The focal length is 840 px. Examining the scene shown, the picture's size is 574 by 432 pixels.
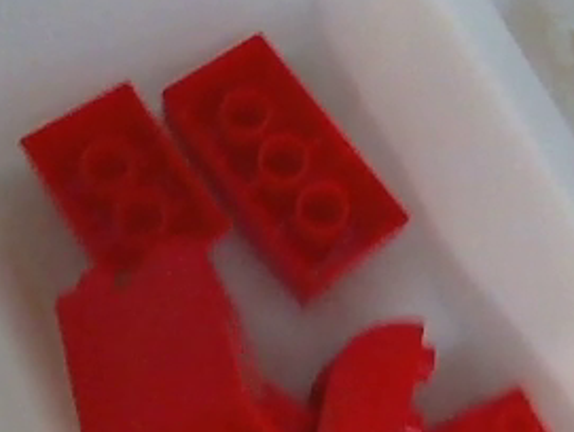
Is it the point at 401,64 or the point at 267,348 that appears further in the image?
the point at 267,348

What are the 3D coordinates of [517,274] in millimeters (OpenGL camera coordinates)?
(50, -13, -182)

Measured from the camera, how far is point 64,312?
6.87 inches

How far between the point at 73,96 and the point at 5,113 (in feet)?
0.057

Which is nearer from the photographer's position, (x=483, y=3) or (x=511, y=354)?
(x=483, y=3)

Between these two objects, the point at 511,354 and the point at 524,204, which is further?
the point at 511,354

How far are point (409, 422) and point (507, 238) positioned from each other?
0.047 meters

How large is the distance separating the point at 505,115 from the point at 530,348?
58 millimetres

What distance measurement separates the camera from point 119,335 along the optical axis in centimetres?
17.3

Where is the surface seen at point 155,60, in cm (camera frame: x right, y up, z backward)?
(-3.3, 3.9, -21.1)

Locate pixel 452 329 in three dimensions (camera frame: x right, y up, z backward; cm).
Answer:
(4.4, -3.0, -22.1)

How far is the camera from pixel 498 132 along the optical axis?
16.8cm

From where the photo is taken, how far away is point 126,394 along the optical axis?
0.553 feet

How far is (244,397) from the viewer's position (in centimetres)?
17.1

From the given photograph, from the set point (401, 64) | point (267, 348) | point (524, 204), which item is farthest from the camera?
point (267, 348)

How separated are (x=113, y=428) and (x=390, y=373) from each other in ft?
0.205

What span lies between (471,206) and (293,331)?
0.193 ft

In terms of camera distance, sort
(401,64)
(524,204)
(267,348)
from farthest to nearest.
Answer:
1. (267,348)
2. (401,64)
3. (524,204)

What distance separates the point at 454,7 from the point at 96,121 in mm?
88

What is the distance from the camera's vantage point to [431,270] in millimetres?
222

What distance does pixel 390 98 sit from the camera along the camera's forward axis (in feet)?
0.671

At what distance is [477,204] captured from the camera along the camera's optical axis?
186mm

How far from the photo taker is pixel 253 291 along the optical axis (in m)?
0.221
